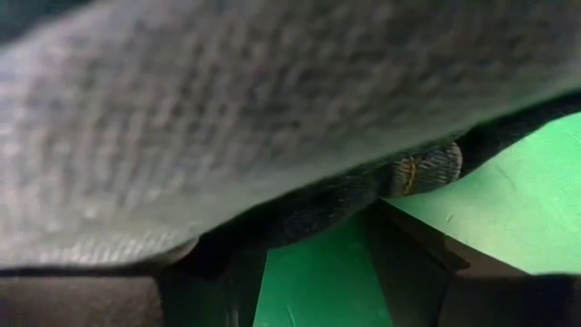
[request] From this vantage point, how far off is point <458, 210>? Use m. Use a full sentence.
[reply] The estimated depth of point <458, 210> from the camera is 0.109m.
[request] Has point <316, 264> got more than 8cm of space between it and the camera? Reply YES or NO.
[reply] YES
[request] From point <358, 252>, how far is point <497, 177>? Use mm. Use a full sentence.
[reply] distance from point <358, 252> to point <497, 177> is roughly 59mm
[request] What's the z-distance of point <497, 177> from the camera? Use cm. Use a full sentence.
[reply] Relative to the camera, point <497, 177> sits at a depth of 10.9cm.
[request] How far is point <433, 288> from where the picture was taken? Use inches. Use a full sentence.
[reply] Measured from the camera, point <433, 288> is 2.6in away.
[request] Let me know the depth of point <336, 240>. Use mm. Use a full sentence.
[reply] Relative to the camera, point <336, 240> sits at a depth of 116mm.
